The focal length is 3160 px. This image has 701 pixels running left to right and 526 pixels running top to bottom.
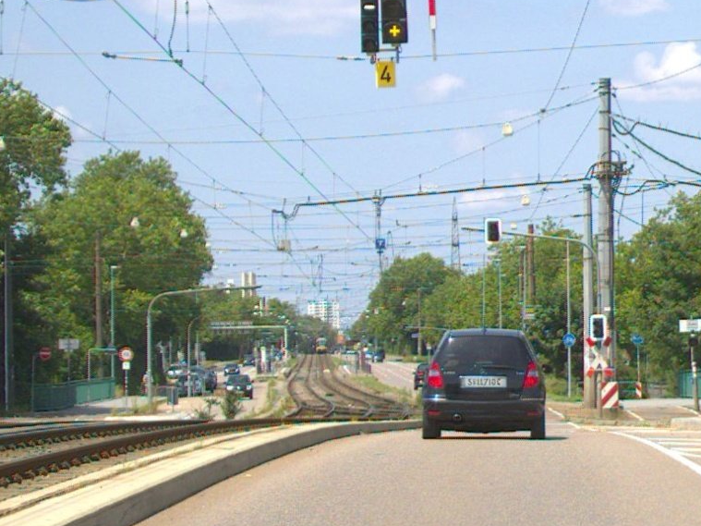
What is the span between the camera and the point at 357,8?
47.4 meters

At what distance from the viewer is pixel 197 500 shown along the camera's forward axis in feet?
76.3

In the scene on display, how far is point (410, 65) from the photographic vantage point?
47.5 m

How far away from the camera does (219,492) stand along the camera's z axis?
81.6ft

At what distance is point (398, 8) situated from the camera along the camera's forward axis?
4715cm
